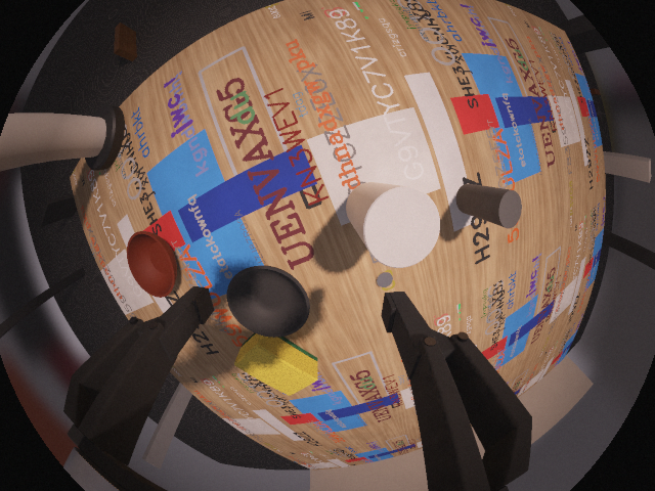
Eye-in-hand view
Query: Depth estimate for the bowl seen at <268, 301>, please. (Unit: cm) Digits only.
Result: 22.3
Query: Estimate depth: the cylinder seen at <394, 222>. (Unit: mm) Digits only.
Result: 115
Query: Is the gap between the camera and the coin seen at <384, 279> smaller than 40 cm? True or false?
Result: True.
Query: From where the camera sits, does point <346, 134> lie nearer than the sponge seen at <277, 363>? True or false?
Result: True.
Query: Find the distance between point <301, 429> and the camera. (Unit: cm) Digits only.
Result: 33.3
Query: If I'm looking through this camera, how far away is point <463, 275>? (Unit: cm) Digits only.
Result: 22.6
